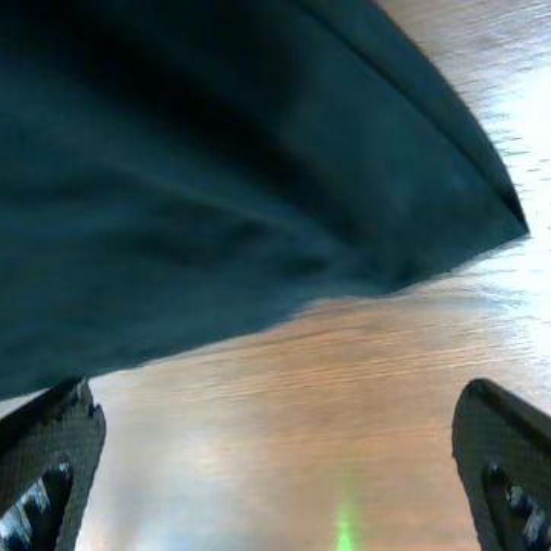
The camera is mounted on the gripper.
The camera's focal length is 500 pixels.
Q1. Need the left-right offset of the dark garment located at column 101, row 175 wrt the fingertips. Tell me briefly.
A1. Approximately 4.7 centimeters left.

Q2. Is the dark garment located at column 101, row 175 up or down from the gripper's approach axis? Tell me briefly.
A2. The gripper should go up.

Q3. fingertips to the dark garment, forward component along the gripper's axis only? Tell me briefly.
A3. I'd say 6.1 centimeters.

